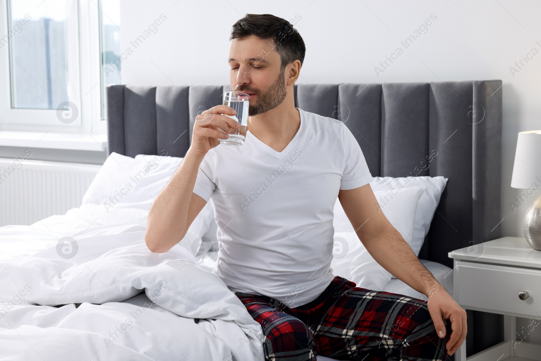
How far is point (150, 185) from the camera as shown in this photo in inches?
89.8

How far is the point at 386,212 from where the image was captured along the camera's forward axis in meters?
1.83

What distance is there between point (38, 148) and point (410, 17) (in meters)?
2.42

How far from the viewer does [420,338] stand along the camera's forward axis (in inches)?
45.1

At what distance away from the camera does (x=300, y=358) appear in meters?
1.05

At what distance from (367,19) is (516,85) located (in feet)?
2.12

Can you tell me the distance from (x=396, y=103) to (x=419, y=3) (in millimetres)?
403

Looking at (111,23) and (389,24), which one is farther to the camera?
(111,23)

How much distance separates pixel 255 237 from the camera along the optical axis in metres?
1.30

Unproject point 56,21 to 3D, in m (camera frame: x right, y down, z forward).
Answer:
(-1.39, -1.04, 3.39)

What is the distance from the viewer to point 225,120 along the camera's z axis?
3.73 ft

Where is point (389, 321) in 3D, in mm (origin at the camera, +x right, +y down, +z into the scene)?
(271, 321, 1189)

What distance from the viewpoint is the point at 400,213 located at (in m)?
1.82

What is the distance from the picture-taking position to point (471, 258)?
168 centimetres

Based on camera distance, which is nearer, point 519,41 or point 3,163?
point 519,41

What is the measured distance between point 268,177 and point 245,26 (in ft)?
1.28

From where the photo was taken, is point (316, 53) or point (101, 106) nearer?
point (316, 53)

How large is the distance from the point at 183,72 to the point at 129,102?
1.06ft

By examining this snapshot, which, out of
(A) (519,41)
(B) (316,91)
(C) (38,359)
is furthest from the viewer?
(B) (316,91)

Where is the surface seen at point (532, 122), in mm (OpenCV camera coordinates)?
(943, -208, 1880)

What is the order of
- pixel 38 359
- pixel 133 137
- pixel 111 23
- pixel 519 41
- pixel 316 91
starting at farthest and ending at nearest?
1. pixel 111 23
2. pixel 133 137
3. pixel 316 91
4. pixel 519 41
5. pixel 38 359

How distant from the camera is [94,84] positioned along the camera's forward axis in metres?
3.35

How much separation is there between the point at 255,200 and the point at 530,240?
3.27 feet
